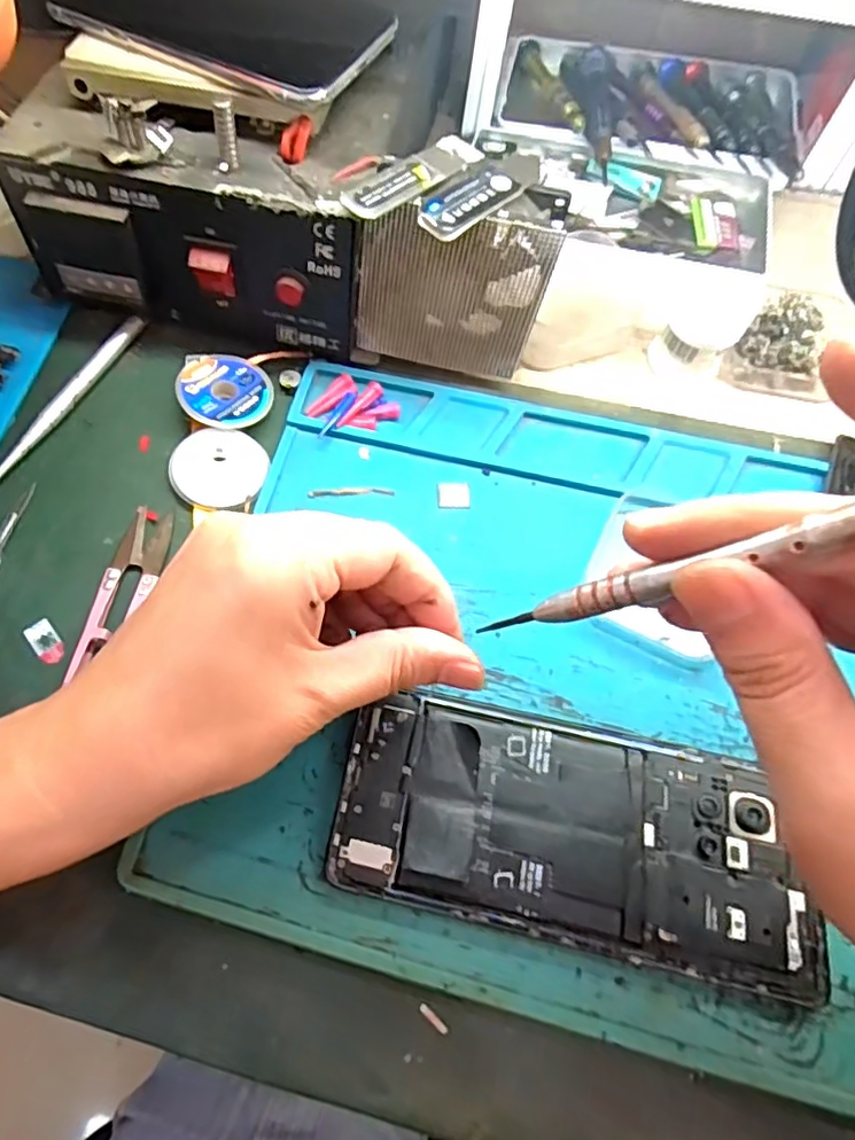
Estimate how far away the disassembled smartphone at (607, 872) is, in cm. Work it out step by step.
Edges: (337, 802), (823, 926)
Physical size across the line of sight ≈ 17.7 cm
Size in the image = √((823 − 337)² + (926 − 802)²) = 502 px
Focal length ≈ 660 px
Depth = focal length × physical size / size in the image = 660 × 17.7 / 502 = 23.3 cm
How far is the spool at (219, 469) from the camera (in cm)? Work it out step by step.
Edges: (167, 469), (269, 469)
Physical size across the line of sight ≈ 4.6 cm
Size in the image = 269 − 167 = 102 px
Depth = focal length × physical size / size in the image = 660 × 4.6 / 102 = 29.8 cm
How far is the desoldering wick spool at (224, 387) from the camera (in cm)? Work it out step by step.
Edges: (174, 391), (273, 391)
Physical size across the line of sight ≈ 4.8 cm
Size in the image = 273 − 174 = 99 px
Depth = focal length × physical size / size in the image = 660 × 4.8 / 99 = 32.0 cm
